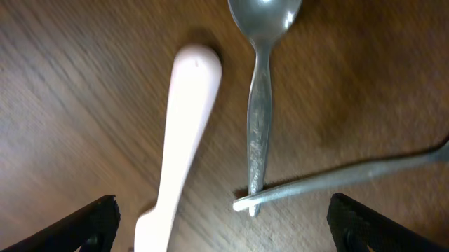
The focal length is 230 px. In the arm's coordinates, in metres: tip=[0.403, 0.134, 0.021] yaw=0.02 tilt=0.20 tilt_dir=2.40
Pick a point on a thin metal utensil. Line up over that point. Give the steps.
Thin metal utensil: at (264, 17)
Going straight down, the gripper lands at: (231, 172)
Error right in the image: about 0.013 m
Error up in the image: about 0.076 m
Image right, in the arm's axes = (cos(yaw), sin(yaw)) = (cos(0.02), sin(0.02)) = (1.000, 0.020)
Image up, in the arm's axes = (-sin(yaw), cos(yaw)) = (-0.020, 1.000)
Move = error right * image right + error up * image up = 0.013 * (1.000, 0.020) + 0.076 * (-0.020, 1.000) = (0.011, 0.076) m
Goal = tip + move = (0.403, 0.134) + (0.011, 0.076) = (0.414, 0.210) m
Length of the move = sqrt(0.011^2 + 0.076^2) = 0.077 m
Lined up before the move (within 0.02 m)? 0.077 >= 0.02, so no
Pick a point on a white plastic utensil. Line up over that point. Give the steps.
White plastic utensil: at (197, 66)
Going straight down, the gripper lands at: (231, 172)
Error right in the image: about -0.015 m
Error up in the image: about 0.056 m
Image right, in the arm's axes = (cos(yaw), sin(yaw)) = (cos(0.02), sin(0.02)) = (1.000, 0.020)
Image up, in the arm's axes = (-sin(yaw), cos(yaw)) = (-0.020, 1.000)
Move = error right * image right + error up * image up = -0.015 * (1.000, 0.020) + 0.056 * (-0.020, 1.000) = (-0.016, 0.056) m
Goal = tip + move = (0.403, 0.134) + (-0.016, 0.056) = (0.387, 0.190) m
Length of the move = sqrt((-0.016)^2 + 0.056^2) = 0.058 m
Lined up before the move (within 0.02 m)? 0.058 >= 0.02, so no
